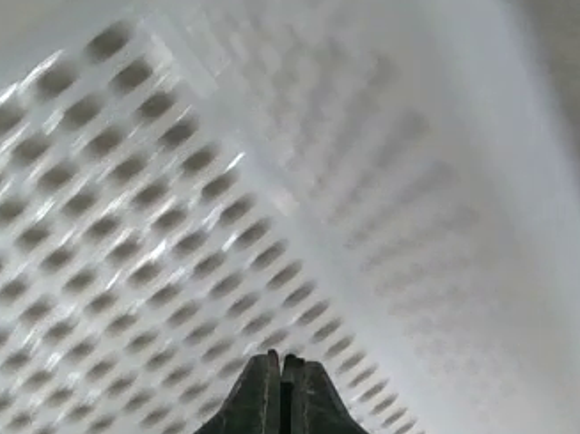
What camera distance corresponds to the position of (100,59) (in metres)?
0.180

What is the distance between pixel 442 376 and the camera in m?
0.274

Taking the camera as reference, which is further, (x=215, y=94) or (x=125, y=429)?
(x=125, y=429)

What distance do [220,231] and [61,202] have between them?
47 mm

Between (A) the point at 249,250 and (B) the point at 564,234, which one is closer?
(A) the point at 249,250

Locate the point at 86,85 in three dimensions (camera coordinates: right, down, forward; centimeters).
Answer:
(-5.2, -3.3, 18.2)

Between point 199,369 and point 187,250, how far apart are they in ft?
0.161

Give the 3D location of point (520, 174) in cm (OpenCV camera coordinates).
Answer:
(7.7, -1.4, 23.2)

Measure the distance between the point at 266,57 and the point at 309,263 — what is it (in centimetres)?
7.0

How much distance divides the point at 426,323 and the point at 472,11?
0.113m

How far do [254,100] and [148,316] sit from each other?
3.05 inches

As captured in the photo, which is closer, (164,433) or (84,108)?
(84,108)

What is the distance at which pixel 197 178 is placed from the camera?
203mm

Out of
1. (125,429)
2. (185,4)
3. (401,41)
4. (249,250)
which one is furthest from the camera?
(125,429)

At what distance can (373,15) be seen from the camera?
0.194 meters

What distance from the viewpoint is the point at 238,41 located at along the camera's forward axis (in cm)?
18.7

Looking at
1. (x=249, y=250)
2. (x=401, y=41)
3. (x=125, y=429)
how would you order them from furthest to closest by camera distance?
1. (x=125, y=429)
2. (x=249, y=250)
3. (x=401, y=41)

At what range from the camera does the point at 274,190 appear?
0.695 ft

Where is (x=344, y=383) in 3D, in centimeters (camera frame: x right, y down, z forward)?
(2.1, 6.4, 26.1)

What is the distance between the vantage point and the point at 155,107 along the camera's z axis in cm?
18.9

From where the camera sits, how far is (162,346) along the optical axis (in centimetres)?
22.9

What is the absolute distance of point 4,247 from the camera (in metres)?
0.197

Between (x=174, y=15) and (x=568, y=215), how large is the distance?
0.151m
